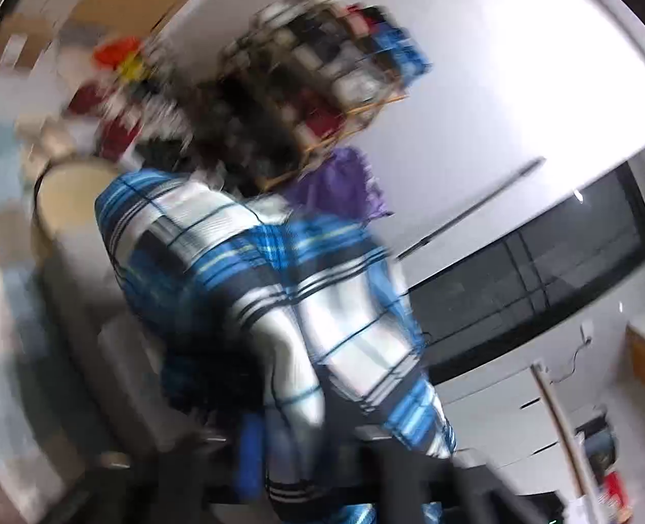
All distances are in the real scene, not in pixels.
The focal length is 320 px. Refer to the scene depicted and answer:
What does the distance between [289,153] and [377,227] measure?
43.4 cm

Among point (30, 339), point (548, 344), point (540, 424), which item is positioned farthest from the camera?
point (548, 344)

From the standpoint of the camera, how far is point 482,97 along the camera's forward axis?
1.017m

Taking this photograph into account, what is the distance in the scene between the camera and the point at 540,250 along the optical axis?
1.276 m

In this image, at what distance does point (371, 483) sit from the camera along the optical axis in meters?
0.063

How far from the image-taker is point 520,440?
89.3 centimetres

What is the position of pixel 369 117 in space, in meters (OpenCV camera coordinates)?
(0.186, -0.549, 1.107)

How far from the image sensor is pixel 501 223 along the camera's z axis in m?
1.083

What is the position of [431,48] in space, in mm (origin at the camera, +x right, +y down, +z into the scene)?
(470, -896, 1043)

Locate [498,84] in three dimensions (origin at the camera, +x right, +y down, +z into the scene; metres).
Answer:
(0.721, -0.732, 0.981)

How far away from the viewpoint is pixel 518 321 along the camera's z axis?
1375 millimetres

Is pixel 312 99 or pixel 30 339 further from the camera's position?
pixel 312 99

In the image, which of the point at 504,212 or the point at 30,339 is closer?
the point at 30,339

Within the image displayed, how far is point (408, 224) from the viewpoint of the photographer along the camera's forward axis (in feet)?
3.887

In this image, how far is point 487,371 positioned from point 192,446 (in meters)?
1.681

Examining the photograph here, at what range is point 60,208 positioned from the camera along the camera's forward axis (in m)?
0.195

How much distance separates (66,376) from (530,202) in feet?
4.458

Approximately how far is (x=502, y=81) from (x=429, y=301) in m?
1.104

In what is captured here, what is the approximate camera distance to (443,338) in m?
1.522

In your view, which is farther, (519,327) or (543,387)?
(519,327)

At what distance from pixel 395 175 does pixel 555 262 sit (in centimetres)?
93.0

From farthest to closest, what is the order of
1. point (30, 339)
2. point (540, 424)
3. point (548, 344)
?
point (548, 344) > point (540, 424) > point (30, 339)

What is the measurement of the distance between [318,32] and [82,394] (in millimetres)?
1194
